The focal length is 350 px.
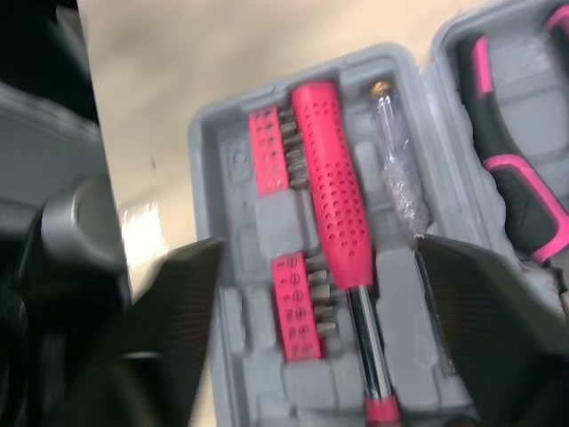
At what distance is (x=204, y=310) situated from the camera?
0.280ft

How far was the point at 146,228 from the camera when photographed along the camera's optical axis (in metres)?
0.214

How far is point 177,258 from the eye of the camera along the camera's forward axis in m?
0.083

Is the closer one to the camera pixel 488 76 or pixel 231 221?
pixel 488 76

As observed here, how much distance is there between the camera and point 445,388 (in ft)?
0.450

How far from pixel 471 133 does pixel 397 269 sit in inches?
2.64

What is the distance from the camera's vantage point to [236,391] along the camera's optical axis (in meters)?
0.160

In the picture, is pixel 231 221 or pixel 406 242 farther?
pixel 231 221

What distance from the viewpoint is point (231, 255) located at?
0.182m

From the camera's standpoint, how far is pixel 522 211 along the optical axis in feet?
0.451

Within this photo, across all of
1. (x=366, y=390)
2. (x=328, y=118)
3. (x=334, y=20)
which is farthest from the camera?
(x=334, y=20)

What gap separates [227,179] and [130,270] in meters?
0.085

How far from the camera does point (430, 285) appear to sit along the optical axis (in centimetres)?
9.9

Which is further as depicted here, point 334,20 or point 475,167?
point 334,20

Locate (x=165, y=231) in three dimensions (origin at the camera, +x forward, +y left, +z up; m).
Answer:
(0.209, 0.074, -0.010)

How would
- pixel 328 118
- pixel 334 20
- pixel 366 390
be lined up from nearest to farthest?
pixel 366 390 < pixel 328 118 < pixel 334 20

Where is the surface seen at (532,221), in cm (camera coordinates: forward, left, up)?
(13.5, -9.4, -0.3)

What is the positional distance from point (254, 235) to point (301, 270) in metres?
0.038

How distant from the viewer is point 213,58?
225 millimetres

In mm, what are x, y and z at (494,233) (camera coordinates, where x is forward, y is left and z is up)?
(139, -82, -7)

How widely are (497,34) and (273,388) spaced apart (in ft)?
0.629

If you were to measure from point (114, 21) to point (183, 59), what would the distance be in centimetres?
8.2

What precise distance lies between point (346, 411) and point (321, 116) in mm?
133
